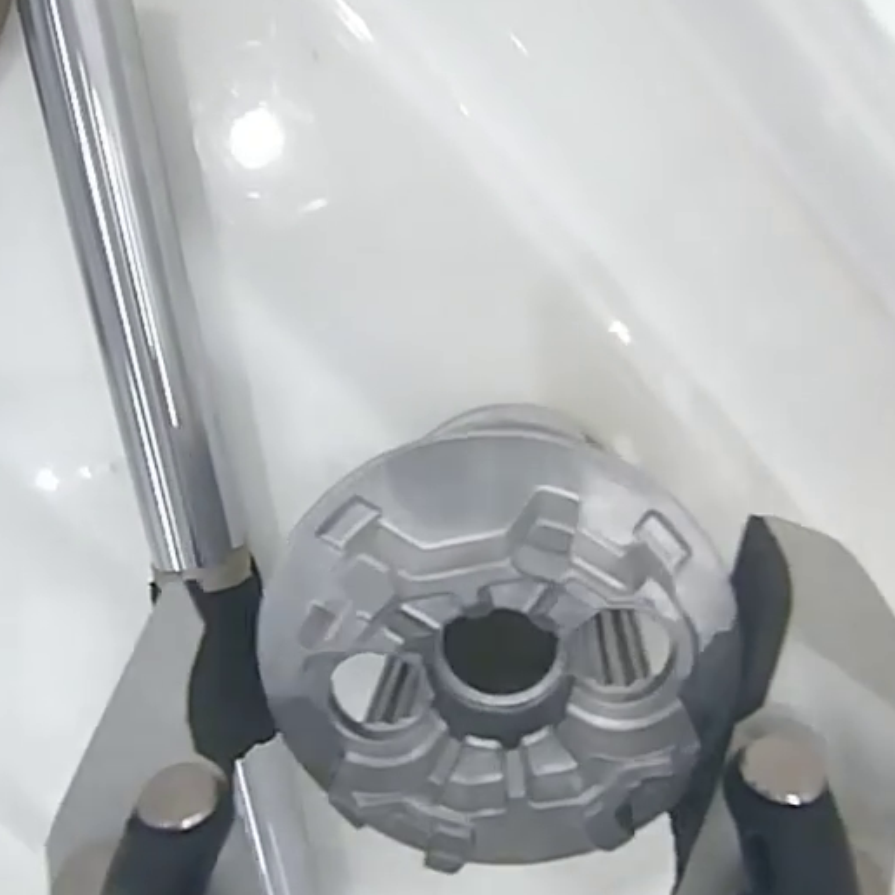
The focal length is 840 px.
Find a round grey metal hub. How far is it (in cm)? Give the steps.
Pixel: (496, 626)
Endpoints: (306, 515), (687, 776)
Span in the image = sqrt((687 - 306)**2 + (776 - 515)**2) = 462 px
Physical span ~ 5.9 cm
Distance from the camera = focal length * physical span / span in the image = 840 * 5.9 / 462 = 10.7 cm
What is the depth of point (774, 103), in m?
0.140
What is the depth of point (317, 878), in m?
0.199
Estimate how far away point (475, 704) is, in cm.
10.5
